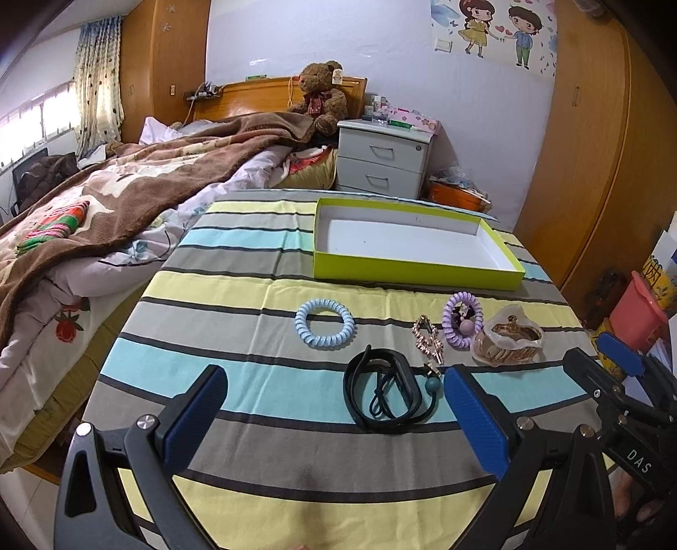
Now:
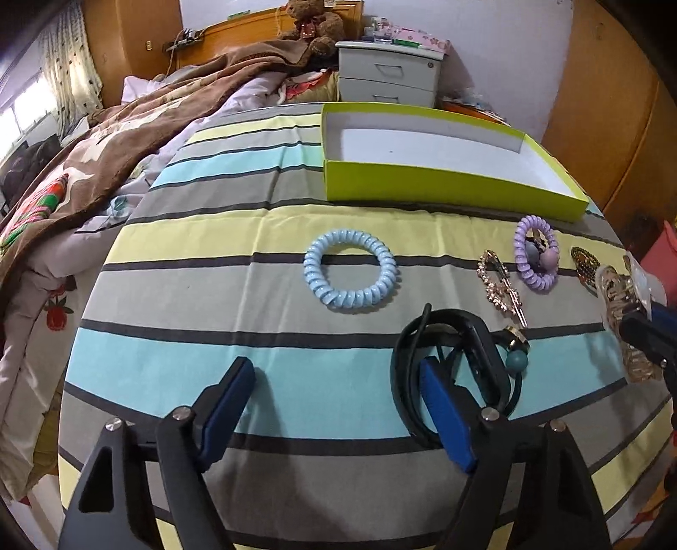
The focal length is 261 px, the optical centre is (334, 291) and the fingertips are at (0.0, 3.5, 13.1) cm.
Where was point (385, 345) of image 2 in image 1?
[342, 369]
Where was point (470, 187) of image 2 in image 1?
[419, 271]
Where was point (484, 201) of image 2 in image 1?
[430, 280]
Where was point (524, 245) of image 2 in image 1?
[451, 314]
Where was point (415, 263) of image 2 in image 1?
[368, 323]
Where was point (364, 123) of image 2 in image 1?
[349, 215]
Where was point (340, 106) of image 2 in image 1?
[331, 200]
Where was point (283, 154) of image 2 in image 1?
[285, 238]
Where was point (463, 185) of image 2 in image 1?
[413, 270]
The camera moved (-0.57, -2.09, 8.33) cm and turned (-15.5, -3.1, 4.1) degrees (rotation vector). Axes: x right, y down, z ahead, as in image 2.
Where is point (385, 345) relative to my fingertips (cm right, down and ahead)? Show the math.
In image 1: (342, 369)
Lens distortion: small
Corrected for the turn = (342, 369) rotated by (15.5, 3.1, -4.1) degrees = (358, 295)
Disparity in y = 295 - 345 = -50 px
Pixels from centre = 295 - 291 = 4 px
Depth = (focal length × move down - pixels from centre × move ahead) / disparity = (261 × (-2.09) - 4 × 8.33) / (-50) = (-545.49 - 33.32) / (-50) = -578.81 / (-50) = 11.6 cm
Right of the camera = (x - centre x) × depth / focal length = (385 - 334) × 11.6 / 261 = 2.3 cm
Down from the camera = (y - centre y) × depth / focal length = (345 - 291) × 11.6 / 261 = 2.4 cm
Offset = (right, down, depth) - fingertips = (2.3, 2.4, 11.6) - (0.0, 3.5, 13.1) = (2.3, -1.1, -1.5) cm
Between the fingers? maybe
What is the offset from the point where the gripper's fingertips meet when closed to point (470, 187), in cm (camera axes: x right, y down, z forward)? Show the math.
In image 1: (419, 271)
Lens distortion: too large to triangulate
Estimated depth ≈ 16.5 cm
Right of the camera ≈ 10.2 cm
Down from the camera ≈ -7.8 cm
Offset = (right, down, depth) - fingertips = (10.2, -7.8, 16.5) - (0.0, 3.5, 13.1) = (10.2, -11.3, 3.4) cm
Between the fingers? no
